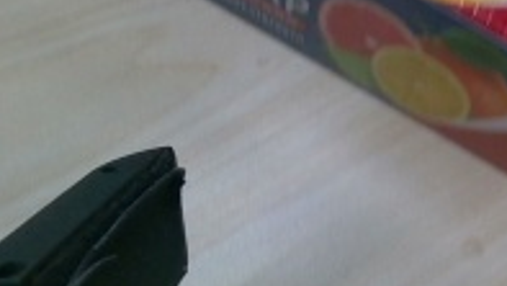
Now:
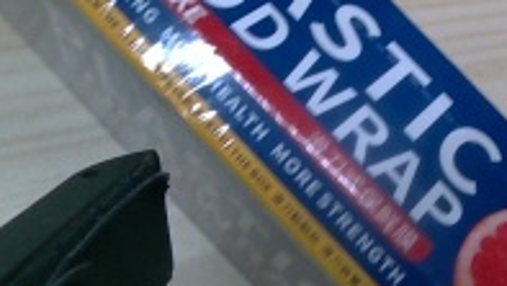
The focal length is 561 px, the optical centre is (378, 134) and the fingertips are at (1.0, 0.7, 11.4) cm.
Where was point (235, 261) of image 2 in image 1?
[227, 3]
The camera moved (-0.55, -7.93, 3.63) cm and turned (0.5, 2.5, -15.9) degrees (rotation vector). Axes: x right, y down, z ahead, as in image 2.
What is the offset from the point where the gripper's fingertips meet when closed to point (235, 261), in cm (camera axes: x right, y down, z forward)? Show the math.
In image 1: (227, 3)
Lens distortion: small
With the camera's turn undone = (227, 3) rotated by (-0.5, -2.5, 15.9) degrees = (243, -33)
Disparity in y = -33 - 261 = -294 px
Pixels from centre = -33 - 134 = -167 px
Depth = (focal length × move down - pixels from centre × move ahead) / disparity = (561 × (-7.93) - (-167) × 3.63) / (-294) = (-4448.73 - (-606.21)) / (-294) = -3842.52 / (-294) = 13.1 cm
Right of the camera = (x - centre x) × depth / focal length = (235 - 378) × 13.1 / 561 = -3.3 cm
Down from the camera = (y - centre y) × depth / focal length = (261 - 134) × 13.1 / 561 = 3.0 cm
From the fingertips = (right, down, depth) - fingertips = (-3.3, 3.0, 13.1) - (1.0, 0.7, 11.4) = (-4.3, 2.3, 1.7) cm
Between the fingers? no
